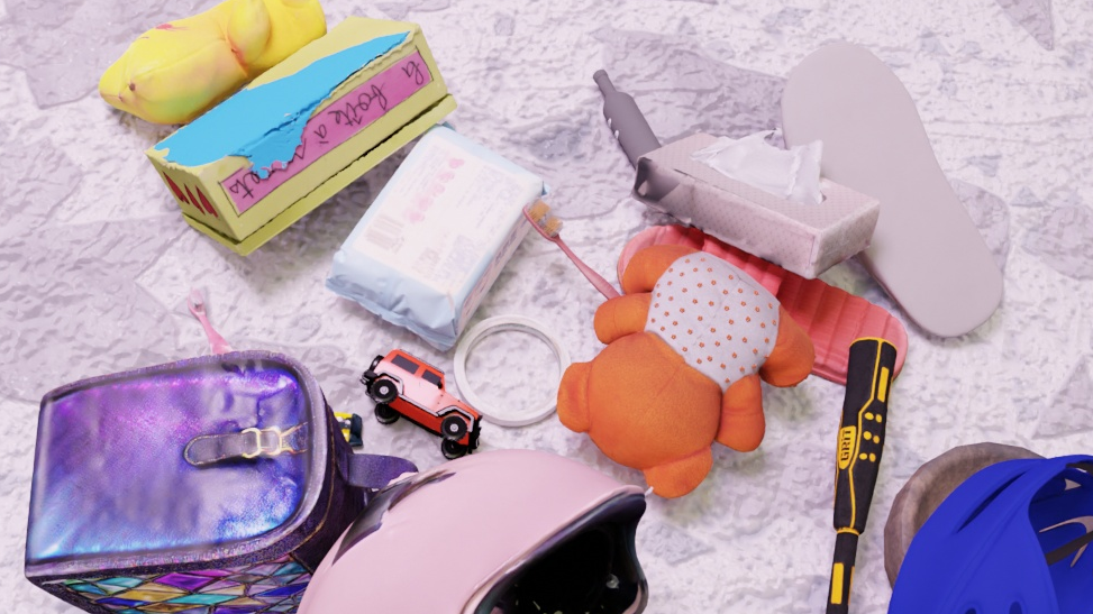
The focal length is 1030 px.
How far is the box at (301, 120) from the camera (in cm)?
82.7
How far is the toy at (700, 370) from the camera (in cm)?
77.0
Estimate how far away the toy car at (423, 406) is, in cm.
77.5
